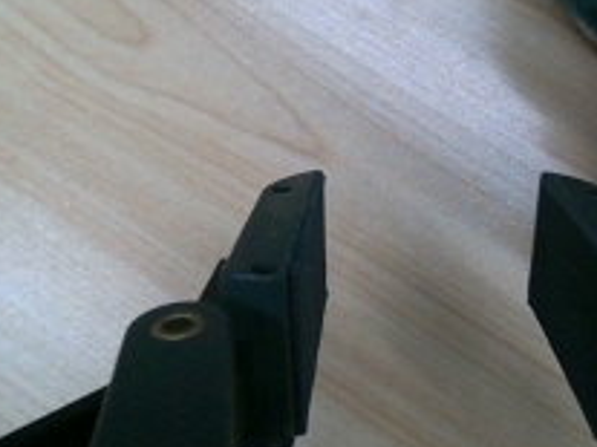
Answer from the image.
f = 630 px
The photo places the spot at (471,70) at a depth of 134mm.
From where the picture was taken, the spot at (96,229) is about 138mm away.
Measured from the camera, the spot at (246,330) is 75mm away.
Relative to the camera, the spot at (226,73) sits at a depth of 141mm.
The depth of the spot at (353,10) is 140mm.
The camera sees the spot at (396,436) at a depth of 123mm.
The z-distance from the camera to the spot at (237,154) is 137mm.
